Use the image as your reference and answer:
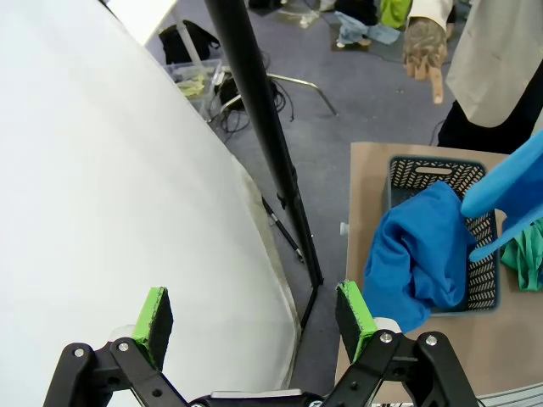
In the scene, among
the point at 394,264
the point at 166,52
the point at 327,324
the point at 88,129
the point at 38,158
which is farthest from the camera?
the point at 166,52

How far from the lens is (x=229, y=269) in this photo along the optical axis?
2.576 feet

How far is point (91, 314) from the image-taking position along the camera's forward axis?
271 mm

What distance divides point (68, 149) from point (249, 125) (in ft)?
5.492

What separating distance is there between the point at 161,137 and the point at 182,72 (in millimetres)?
1776

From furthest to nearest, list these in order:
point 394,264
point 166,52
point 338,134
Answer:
point 166,52 > point 338,134 > point 394,264

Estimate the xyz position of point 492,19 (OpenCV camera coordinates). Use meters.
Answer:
(0.540, -0.453, 0.481)

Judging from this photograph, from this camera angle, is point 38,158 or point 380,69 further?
point 380,69

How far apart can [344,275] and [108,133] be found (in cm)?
130.4

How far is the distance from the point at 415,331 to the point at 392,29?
2.354m

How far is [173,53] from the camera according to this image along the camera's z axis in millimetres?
2078

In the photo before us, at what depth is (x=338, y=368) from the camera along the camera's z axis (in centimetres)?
55.1

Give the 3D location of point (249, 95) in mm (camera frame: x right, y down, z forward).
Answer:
(-13, -97, 250)

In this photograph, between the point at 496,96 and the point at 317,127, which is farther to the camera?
the point at 317,127

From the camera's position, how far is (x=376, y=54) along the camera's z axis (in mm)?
1963

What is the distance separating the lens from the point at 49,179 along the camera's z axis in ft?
0.894

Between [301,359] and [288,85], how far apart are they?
1701 millimetres

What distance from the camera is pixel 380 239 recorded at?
0.481m

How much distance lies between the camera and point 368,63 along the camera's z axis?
76.28 inches

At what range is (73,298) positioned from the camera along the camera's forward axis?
0.255 metres

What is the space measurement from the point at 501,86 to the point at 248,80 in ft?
2.369

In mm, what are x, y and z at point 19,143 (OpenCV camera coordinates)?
(-250, -66, 236)
